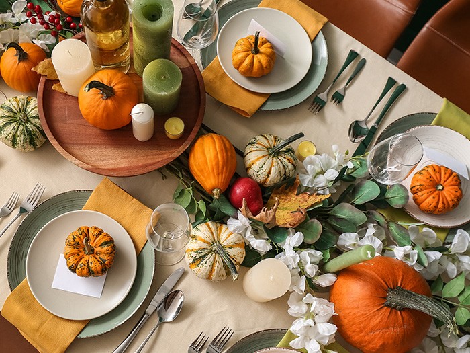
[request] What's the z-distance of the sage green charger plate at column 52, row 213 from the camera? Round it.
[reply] 142 cm
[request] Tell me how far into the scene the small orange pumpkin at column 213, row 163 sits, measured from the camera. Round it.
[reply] 140 cm
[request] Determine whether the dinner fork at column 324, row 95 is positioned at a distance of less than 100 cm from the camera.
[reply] No
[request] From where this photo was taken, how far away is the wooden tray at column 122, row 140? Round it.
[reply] 144 cm
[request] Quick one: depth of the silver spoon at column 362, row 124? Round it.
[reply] 158 cm
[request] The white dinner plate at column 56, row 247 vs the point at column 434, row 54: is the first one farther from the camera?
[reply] No
